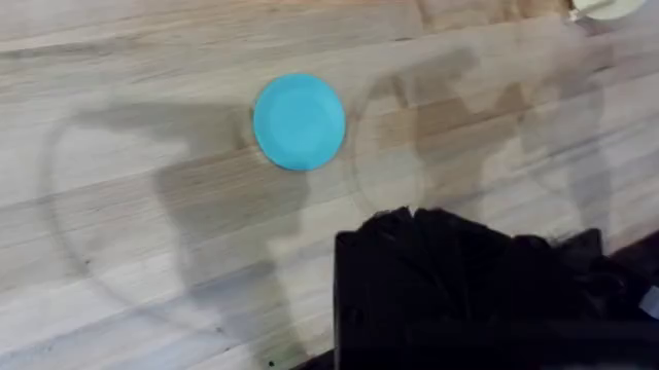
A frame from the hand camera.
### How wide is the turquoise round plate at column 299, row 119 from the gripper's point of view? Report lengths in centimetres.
11.3

